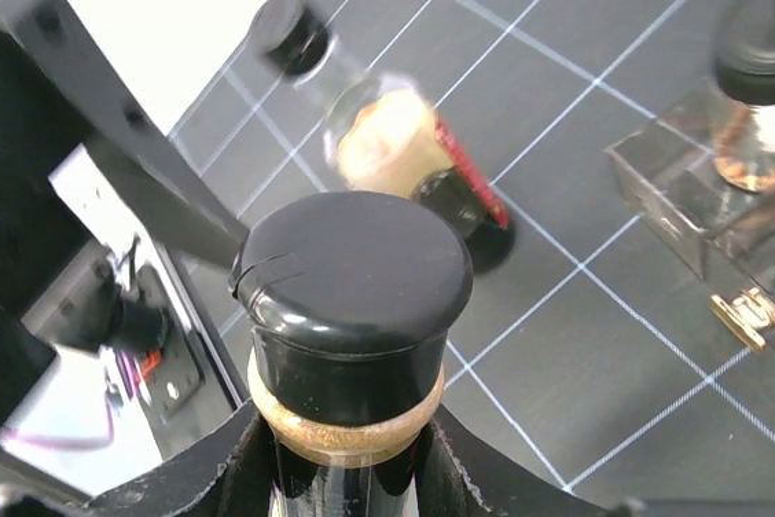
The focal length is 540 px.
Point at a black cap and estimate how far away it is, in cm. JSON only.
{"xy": [352, 282], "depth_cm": 8.3}
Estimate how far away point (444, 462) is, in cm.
9.2
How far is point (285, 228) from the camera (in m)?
0.092
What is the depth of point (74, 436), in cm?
65.7
